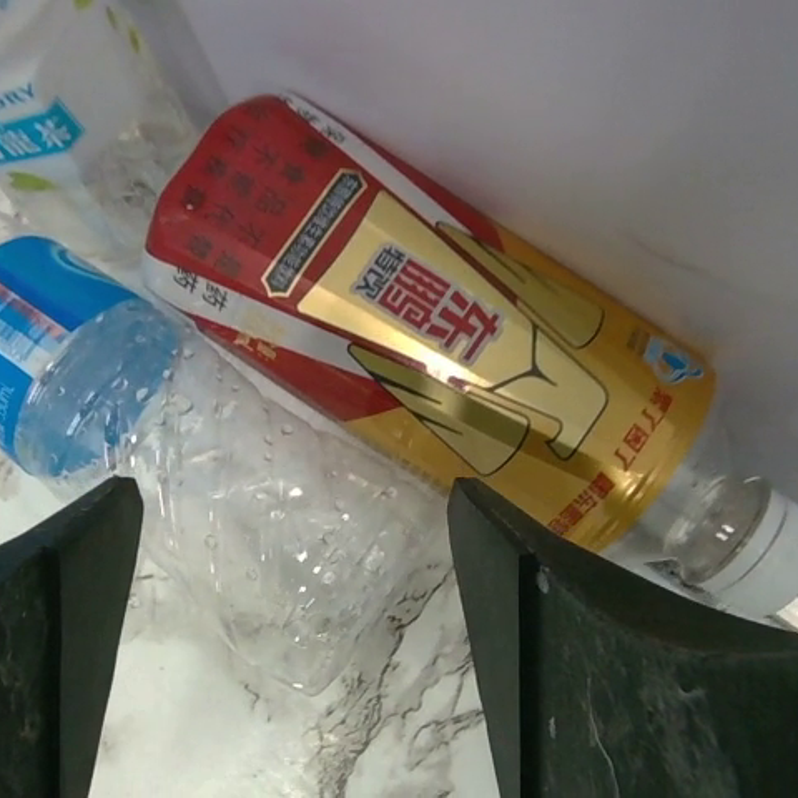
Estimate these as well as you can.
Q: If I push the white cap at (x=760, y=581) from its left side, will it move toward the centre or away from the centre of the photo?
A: away from the centre
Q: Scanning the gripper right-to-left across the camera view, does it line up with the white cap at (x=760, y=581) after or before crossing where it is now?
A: before
